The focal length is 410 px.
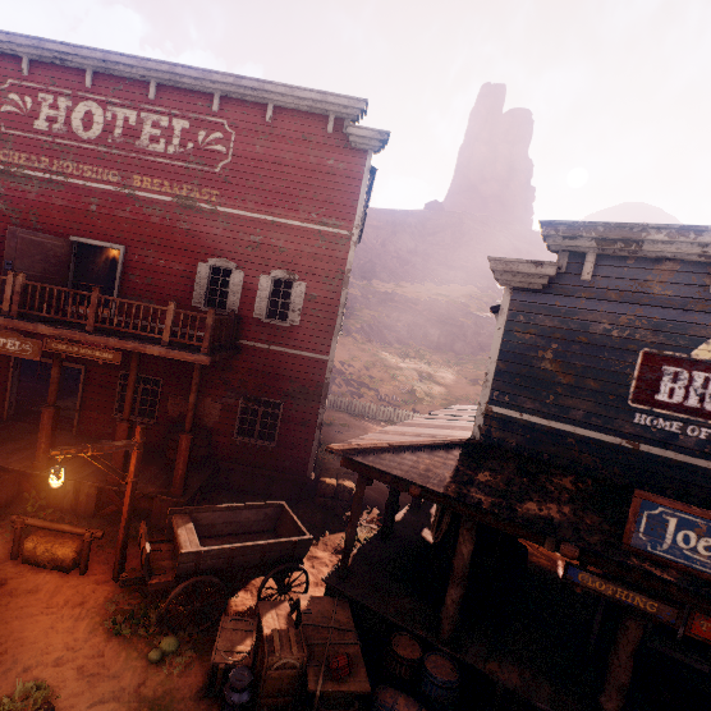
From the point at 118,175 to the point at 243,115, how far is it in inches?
172

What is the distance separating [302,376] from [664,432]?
9.15 m

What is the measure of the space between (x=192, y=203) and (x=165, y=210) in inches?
34.7

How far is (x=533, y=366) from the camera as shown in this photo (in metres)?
8.53

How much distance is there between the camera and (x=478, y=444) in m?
8.90

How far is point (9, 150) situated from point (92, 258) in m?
4.21

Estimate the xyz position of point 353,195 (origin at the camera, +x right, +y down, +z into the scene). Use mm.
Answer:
(-88, -5034, 12760)

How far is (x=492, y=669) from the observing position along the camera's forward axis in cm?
707

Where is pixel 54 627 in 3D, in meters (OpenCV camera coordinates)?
(-5.38, 4.84, 7.09)

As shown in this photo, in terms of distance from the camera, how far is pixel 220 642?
6868 mm

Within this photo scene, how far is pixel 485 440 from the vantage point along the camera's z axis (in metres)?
8.94

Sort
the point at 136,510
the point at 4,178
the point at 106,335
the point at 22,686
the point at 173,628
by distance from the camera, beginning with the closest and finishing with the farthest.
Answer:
the point at 22,686 < the point at 173,628 < the point at 106,335 < the point at 136,510 < the point at 4,178

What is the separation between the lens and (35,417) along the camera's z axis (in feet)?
45.1

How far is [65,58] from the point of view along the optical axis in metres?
11.9

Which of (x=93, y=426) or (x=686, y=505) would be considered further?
(x=93, y=426)

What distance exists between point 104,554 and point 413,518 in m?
8.02

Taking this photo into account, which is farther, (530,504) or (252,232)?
(252,232)

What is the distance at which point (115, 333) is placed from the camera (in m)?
10.3

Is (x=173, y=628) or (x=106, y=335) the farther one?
(x=106, y=335)

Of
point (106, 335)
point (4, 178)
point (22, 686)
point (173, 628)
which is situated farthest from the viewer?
point (4, 178)

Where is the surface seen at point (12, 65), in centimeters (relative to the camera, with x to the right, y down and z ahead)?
(-1066, -899, 1204)

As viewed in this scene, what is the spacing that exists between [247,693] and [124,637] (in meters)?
2.76

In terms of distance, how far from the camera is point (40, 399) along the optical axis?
15640 millimetres
